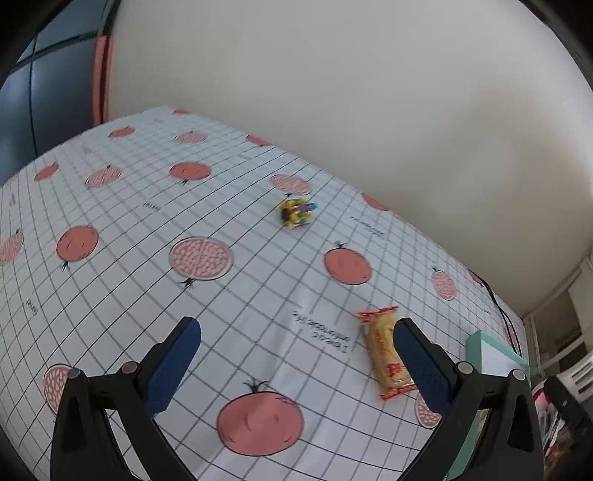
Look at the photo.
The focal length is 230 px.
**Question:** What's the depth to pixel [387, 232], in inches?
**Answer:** 14.9 in, roughly.

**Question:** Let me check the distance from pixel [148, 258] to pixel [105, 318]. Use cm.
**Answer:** Just about 8.3 cm.

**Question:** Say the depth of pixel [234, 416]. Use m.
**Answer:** It's 0.146 m away.

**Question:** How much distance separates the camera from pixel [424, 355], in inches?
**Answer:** Looks like 2.8 in.

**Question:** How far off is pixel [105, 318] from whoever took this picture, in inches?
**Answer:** Pixel [105, 318] sits about 6.1 in away.

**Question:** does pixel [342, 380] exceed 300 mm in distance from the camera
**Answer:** No.

